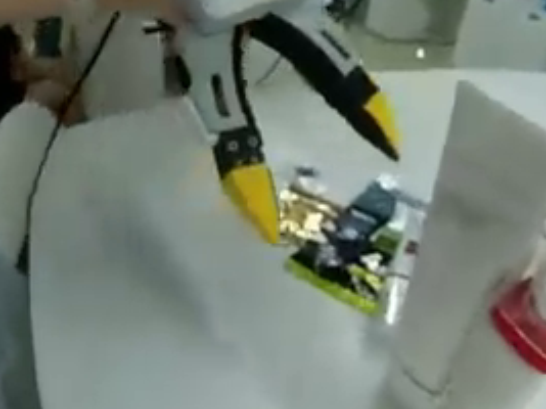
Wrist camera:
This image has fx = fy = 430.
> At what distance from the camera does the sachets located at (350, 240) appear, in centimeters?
The camera is 36.0 centimeters from the sachets located at (350, 240).
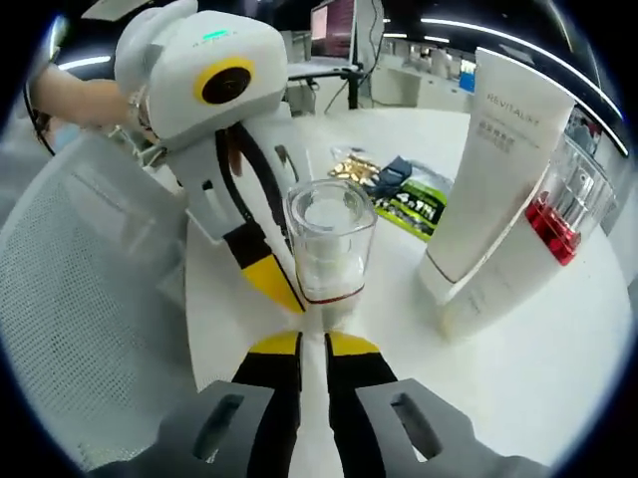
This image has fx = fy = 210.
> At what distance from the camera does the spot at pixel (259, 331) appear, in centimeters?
The camera is 15.8 centimeters from the spot at pixel (259, 331).
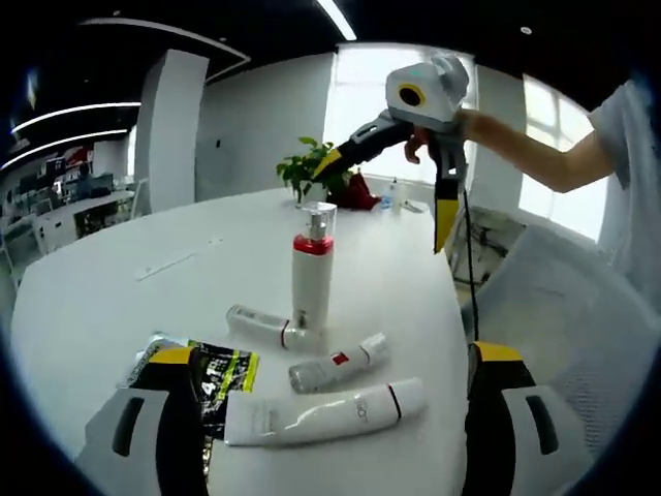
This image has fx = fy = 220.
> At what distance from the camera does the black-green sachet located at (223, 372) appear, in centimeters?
The camera is 18.7 centimeters from the black-green sachet located at (223, 372).
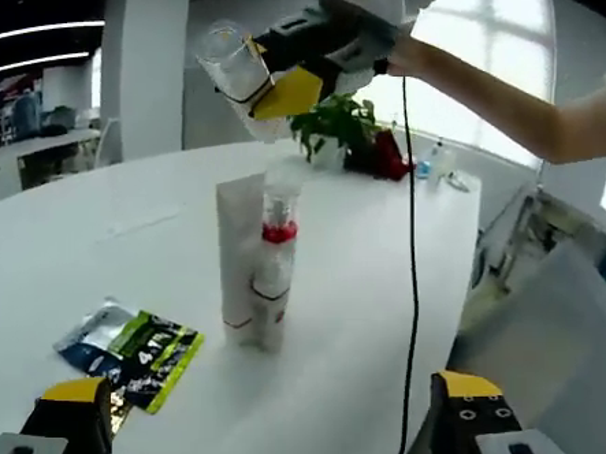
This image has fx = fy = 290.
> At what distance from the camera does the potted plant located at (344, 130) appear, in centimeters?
The camera is 100.7 centimeters from the potted plant located at (344, 130).
